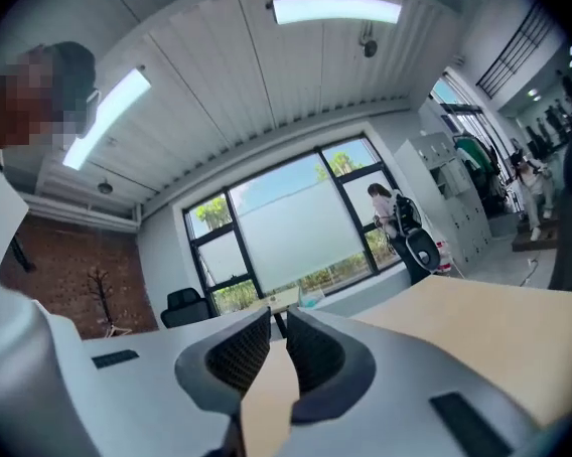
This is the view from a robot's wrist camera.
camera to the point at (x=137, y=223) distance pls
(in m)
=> 2.11
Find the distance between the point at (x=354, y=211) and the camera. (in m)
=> 2.30
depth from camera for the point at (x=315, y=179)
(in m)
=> 2.50
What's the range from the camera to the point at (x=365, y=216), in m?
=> 2.29
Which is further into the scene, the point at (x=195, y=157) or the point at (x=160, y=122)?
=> point at (x=195, y=157)
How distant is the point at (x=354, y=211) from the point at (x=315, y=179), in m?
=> 0.83
